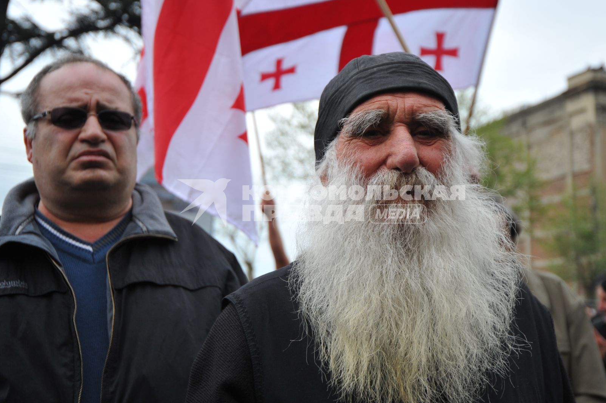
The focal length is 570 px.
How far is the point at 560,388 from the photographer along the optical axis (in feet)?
5.22

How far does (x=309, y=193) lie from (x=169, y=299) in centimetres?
67

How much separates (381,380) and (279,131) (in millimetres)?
17162

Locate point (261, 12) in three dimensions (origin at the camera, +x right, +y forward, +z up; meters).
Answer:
(-0.32, 4.39, 1.46)

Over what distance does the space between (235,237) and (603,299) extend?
19370 mm

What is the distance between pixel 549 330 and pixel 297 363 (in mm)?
795

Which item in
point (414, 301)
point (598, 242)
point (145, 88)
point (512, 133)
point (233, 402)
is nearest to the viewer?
point (233, 402)

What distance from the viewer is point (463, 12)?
4.19 metres

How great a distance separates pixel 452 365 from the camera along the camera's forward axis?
153 centimetres

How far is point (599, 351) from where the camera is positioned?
2.99 metres

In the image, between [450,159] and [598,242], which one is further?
[598,242]

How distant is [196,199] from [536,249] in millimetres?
31531

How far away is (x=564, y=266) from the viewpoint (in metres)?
26.8

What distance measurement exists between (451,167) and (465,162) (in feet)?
0.43

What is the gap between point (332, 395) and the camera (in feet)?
4.73

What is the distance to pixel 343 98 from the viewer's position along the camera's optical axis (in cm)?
177

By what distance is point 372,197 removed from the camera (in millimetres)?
1695

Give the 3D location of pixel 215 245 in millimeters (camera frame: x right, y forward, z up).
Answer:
(-383, 2495, -191)

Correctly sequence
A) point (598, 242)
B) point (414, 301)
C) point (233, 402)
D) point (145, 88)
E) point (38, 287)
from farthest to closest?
point (598, 242) > point (145, 88) > point (38, 287) > point (414, 301) > point (233, 402)

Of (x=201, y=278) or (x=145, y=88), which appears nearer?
(x=201, y=278)

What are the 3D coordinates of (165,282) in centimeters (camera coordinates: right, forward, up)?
(-52, 215, -30)

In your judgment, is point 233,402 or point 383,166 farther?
point 383,166

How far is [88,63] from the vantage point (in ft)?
7.82
